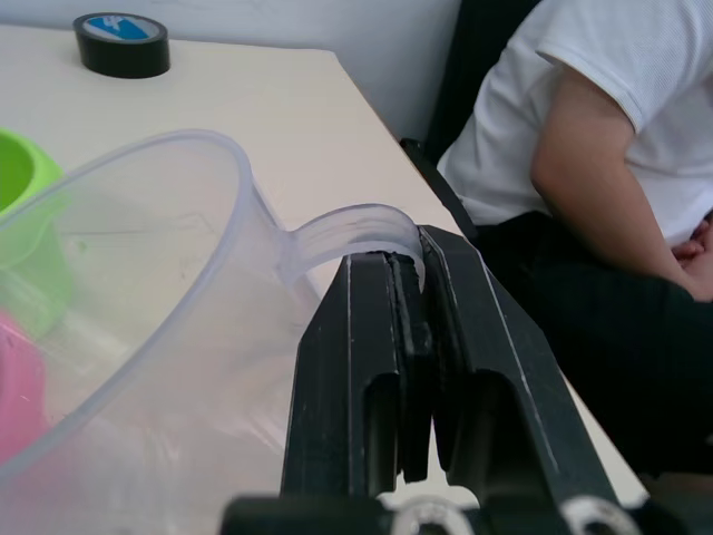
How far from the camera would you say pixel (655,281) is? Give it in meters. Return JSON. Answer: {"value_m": 0.535}
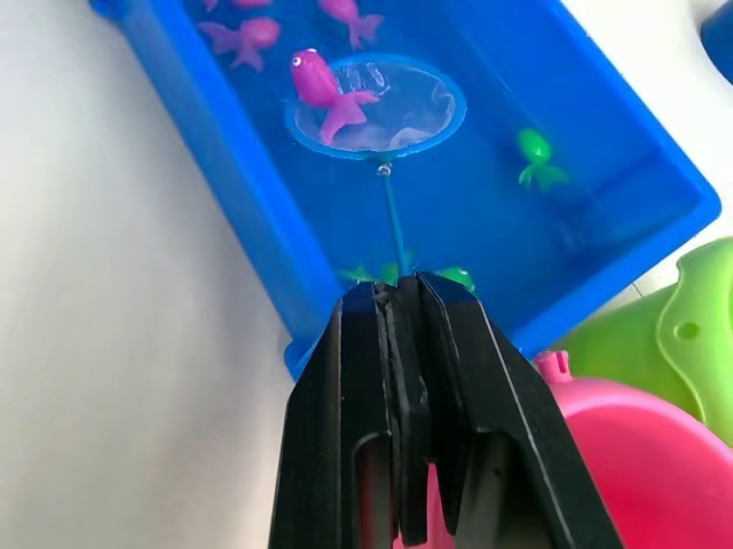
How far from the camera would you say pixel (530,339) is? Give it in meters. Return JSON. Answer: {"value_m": 0.155}
